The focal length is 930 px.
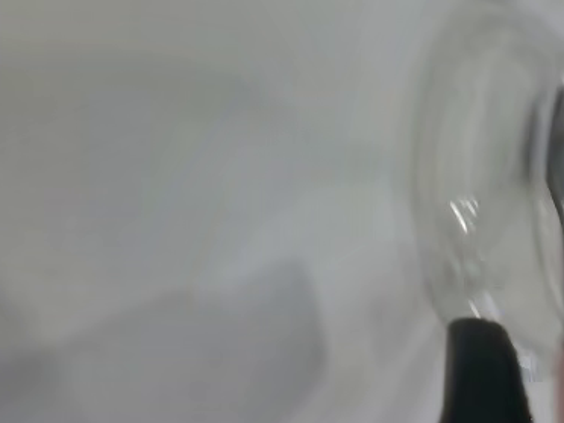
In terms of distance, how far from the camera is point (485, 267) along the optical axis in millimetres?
223

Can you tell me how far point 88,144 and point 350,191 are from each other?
0.209 ft

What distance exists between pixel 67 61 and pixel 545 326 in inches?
6.39

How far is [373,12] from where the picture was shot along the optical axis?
188 mm

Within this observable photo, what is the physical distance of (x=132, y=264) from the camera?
140mm

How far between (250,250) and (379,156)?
1.70 inches

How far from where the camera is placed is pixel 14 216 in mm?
124

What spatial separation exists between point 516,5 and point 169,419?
0.15 metres

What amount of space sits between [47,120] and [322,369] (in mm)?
74

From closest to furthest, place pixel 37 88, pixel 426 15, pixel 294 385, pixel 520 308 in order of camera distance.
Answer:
pixel 37 88, pixel 294 385, pixel 426 15, pixel 520 308

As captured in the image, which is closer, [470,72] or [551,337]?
[470,72]

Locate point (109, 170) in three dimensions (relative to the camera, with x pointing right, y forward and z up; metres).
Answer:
(-0.025, 0.136, 0.006)

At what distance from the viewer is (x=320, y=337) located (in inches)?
6.86

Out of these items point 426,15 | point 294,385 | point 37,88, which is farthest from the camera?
point 426,15

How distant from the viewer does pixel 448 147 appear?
0.21 m

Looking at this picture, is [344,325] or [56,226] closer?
[56,226]

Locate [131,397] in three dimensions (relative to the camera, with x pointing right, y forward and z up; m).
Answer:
(-0.022, 0.140, -0.027)

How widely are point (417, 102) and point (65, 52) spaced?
0.09 metres

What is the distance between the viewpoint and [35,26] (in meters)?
0.13

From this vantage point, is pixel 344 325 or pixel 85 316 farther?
pixel 344 325

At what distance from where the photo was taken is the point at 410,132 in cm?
19.8

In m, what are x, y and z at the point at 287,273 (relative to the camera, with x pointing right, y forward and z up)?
(0.001, 0.167, -0.011)

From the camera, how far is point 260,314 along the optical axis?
16.1 cm
